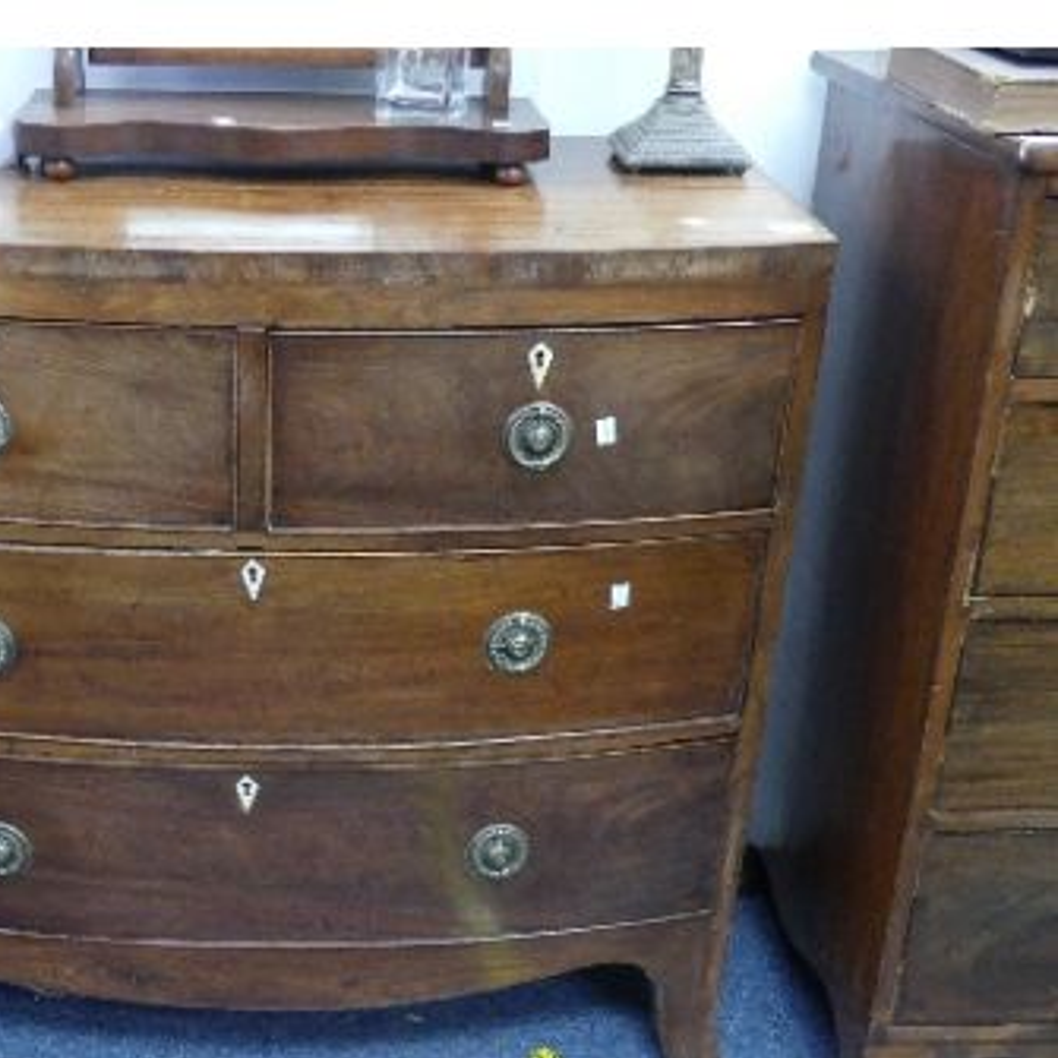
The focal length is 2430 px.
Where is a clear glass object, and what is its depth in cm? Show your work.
Pixel: (421, 80)
Opposite edges: (377, 83), (462, 77)
Size in pixels = sqrt((462 - 377)**2 + (83 - 77)**2) = 85 px
True size ~ 7.5 cm
Distance = focal length * true size / size in pixels = 2430 * 7.5 / 85 = 214.4 cm
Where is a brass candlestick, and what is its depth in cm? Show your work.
Pixel: (680, 127)
Opposite edges: (667, 168), (702, 52)
Size in pixels = sqrt((702 - 667)**2 + (168 - 52)**2) = 121 px
True size ~ 10.7 cm
Distance = focal length * true size / size in pixels = 2430 * 10.7 / 121 = 214.9 cm
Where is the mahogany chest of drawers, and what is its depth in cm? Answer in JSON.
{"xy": [254, 570], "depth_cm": 200.0}
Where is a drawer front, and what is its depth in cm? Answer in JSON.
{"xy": [254, 649], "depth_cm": 203.5}
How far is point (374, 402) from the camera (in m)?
1.944
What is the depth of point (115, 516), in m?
1.985
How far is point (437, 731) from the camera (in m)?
2.080
